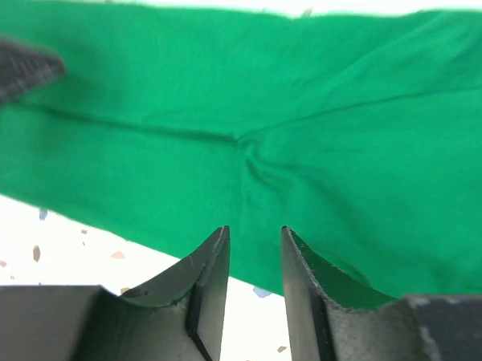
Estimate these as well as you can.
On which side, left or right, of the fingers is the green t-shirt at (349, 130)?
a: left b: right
b: right
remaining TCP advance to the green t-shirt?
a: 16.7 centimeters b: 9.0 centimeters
b: 9.0 centimeters
